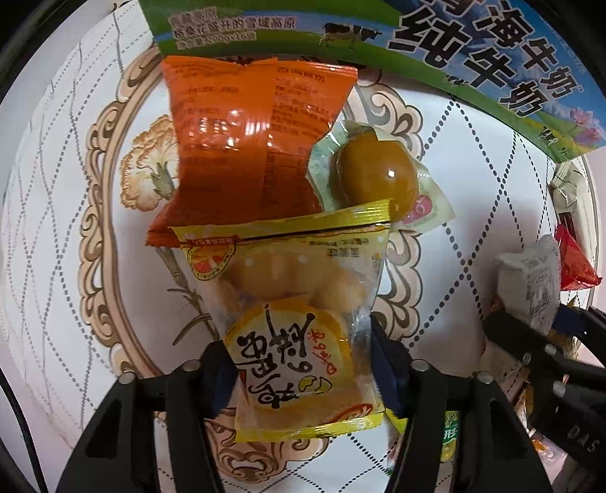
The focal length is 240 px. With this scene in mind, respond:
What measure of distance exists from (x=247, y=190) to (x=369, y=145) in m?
0.052

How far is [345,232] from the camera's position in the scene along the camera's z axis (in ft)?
0.258

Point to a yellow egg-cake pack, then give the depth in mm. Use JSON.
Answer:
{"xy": [295, 312], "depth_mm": 78}

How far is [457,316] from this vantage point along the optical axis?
10.0cm

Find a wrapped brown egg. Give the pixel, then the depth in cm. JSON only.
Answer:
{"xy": [375, 178], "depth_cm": 8.4}

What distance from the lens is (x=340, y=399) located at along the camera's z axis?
0.083 meters

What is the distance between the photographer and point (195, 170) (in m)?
0.088

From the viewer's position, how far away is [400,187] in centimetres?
8.4

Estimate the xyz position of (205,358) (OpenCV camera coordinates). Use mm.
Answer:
(-38, 42, 77)

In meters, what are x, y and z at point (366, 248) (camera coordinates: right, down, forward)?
(0.023, 0.001, 0.082)

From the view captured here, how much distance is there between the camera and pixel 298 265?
79 millimetres

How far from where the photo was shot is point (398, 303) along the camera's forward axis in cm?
10.0

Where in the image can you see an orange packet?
(257, 139)

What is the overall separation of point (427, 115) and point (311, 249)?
103 mm

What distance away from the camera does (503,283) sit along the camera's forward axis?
99 mm

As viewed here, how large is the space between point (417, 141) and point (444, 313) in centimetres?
9.0
